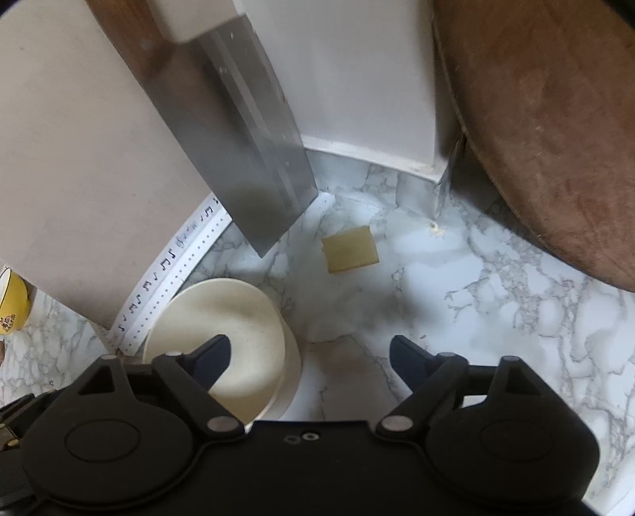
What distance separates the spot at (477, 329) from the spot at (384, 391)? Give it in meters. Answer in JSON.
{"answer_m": 0.08}
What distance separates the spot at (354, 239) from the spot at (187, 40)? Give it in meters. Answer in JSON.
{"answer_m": 0.20}
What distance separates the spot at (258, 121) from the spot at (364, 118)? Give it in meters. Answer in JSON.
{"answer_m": 0.08}
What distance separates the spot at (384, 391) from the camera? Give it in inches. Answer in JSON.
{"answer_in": 8}
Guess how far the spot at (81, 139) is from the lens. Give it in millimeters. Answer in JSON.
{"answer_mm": 121}
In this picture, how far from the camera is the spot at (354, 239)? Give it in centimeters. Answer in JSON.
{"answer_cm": 25}
